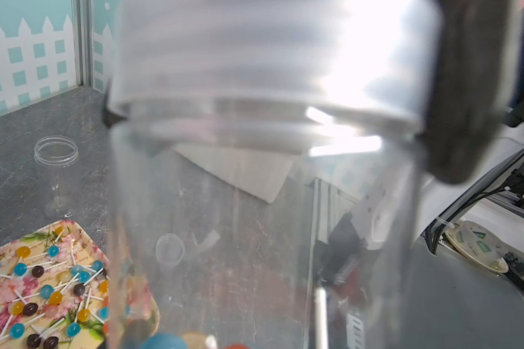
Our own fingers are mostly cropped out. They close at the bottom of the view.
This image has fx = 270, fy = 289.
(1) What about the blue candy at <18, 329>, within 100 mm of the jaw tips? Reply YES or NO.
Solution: NO.
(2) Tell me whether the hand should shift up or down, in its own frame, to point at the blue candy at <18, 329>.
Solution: Down.
